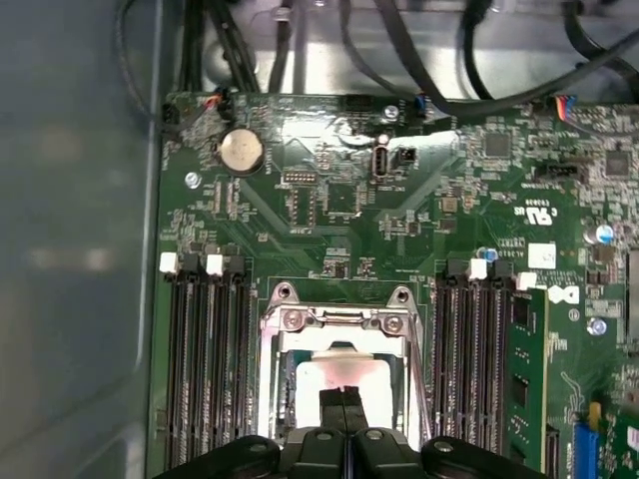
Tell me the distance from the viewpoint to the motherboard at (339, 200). 0.190m.
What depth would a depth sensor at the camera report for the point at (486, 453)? 0.101m.
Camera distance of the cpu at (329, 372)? 0.178m.
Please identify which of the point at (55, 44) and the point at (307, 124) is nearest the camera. The point at (55, 44).
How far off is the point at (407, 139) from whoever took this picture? 0.191m.
